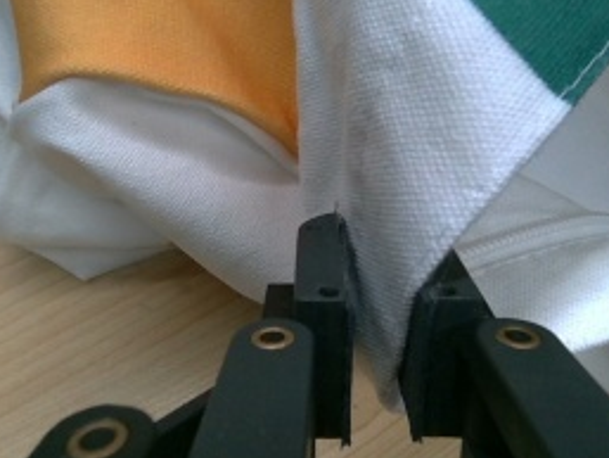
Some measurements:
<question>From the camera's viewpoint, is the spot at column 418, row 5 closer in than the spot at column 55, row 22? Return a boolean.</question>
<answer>true</answer>
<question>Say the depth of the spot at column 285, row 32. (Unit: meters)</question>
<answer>0.115</answer>
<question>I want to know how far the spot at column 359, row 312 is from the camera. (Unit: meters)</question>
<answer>0.090</answer>
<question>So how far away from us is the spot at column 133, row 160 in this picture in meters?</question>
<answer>0.104</answer>
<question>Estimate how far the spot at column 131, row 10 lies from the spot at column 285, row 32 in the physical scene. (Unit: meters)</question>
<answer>0.033</answer>
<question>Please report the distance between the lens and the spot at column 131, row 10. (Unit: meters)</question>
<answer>0.099</answer>
